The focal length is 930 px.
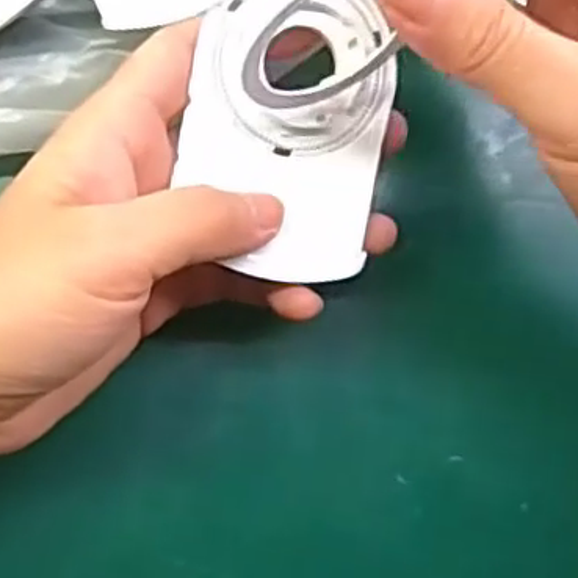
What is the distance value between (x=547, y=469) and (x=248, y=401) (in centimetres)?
10.3

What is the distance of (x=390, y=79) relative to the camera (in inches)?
10.68

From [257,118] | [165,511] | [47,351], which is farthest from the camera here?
[165,511]

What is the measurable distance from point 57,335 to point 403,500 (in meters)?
0.145

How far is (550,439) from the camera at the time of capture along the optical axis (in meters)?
0.317

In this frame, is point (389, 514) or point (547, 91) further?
point (389, 514)

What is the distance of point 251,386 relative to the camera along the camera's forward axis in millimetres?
306

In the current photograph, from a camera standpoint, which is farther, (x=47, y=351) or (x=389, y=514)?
(x=389, y=514)

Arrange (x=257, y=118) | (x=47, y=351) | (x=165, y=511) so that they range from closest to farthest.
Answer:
1. (x=47, y=351)
2. (x=257, y=118)
3. (x=165, y=511)

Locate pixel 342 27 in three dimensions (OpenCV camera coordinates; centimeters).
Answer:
(1.4, -7.2, 26.5)

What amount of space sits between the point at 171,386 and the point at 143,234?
0.305 ft

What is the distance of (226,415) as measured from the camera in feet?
0.988

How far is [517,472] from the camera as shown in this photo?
0.316 metres

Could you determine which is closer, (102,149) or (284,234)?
(102,149)

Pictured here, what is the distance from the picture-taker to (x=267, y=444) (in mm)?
303

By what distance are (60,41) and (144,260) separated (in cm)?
11.1

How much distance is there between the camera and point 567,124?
0.719 ft

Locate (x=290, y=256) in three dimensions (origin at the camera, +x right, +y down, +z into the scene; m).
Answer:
(0.000, -0.009, 0.261)

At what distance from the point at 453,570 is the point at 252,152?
15.4 centimetres

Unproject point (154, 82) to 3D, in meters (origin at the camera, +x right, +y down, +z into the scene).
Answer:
(-0.036, -0.055, 0.248)

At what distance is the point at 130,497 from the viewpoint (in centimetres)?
28.7

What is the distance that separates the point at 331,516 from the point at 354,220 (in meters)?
0.100

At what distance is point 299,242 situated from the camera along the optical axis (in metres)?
0.263
